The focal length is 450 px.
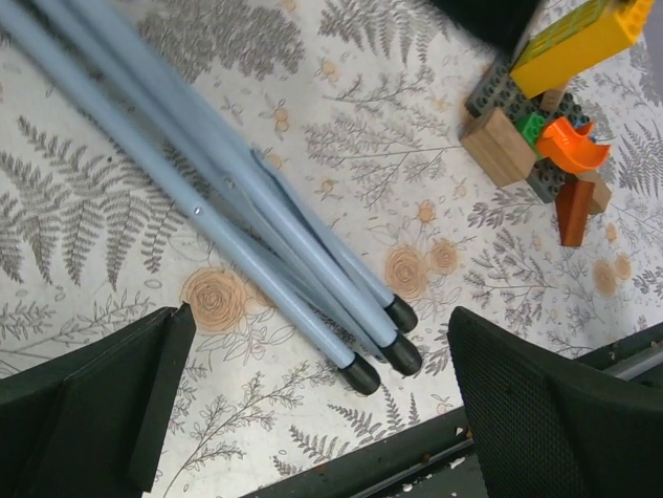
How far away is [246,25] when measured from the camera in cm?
31.0

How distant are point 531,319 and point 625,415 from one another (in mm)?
369

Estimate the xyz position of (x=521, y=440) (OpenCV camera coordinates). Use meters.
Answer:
(0.040, 0.041, 0.095)

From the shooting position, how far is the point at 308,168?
1.030 feet

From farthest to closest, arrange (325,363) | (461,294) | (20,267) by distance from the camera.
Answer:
1. (461,294)
2. (325,363)
3. (20,267)

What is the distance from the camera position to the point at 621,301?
18.83 inches

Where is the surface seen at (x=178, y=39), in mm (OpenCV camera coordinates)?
(-97, -133, 283)

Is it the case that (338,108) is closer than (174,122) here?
No

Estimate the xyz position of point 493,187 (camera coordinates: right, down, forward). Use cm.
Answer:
(14.6, -5.6, 40.8)

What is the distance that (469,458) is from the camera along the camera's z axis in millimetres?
337

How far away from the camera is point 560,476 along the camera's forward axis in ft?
0.260

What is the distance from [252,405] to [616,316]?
1.305ft

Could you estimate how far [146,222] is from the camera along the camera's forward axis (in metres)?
0.253

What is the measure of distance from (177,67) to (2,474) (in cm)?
26.5

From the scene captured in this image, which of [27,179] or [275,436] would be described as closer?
[27,179]

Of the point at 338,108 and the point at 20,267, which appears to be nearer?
the point at 20,267

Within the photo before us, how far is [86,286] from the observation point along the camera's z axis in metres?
0.233

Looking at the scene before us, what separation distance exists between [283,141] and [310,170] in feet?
0.089

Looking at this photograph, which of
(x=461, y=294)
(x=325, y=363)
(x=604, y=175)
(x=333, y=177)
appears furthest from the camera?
(x=604, y=175)

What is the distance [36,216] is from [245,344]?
0.433 ft

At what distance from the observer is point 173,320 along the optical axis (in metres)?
0.132

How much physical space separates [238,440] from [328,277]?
108 millimetres

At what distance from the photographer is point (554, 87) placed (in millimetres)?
432
